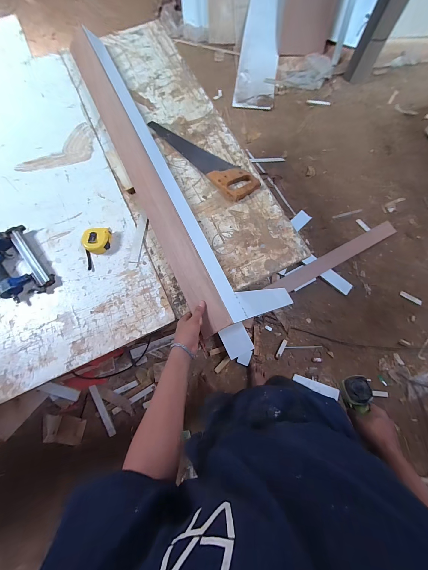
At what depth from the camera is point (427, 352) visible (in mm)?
1364

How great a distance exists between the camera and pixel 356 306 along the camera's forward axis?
1.47 metres

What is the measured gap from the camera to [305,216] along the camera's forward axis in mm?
1533

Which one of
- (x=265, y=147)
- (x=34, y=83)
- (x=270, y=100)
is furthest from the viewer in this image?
(x=270, y=100)

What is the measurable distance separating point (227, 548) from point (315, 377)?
1.36m

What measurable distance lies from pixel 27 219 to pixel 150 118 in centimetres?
55.8

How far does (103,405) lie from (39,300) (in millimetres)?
971

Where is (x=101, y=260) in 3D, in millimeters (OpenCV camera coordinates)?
(-337, -74, 699)

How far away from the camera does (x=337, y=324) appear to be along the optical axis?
57.21 inches

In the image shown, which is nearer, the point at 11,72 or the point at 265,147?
the point at 11,72

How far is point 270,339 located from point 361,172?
1.53 metres

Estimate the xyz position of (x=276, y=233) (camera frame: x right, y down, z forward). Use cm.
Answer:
(19.1, -15.9, 71.7)

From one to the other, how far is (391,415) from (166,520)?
1575mm

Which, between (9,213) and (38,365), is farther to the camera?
(9,213)

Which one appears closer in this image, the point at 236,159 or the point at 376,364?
the point at 236,159

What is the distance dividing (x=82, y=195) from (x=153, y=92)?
1.679 ft

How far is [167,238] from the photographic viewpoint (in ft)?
2.21

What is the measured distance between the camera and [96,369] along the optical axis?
1320 millimetres

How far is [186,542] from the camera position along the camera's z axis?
191 millimetres

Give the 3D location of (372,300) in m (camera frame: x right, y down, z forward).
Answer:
(1.012, 0.097, 1.487)

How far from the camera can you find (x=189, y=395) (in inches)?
53.24

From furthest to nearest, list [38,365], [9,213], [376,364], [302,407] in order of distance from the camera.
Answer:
1. [376,364]
2. [9,213]
3. [38,365]
4. [302,407]

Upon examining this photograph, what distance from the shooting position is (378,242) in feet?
5.13
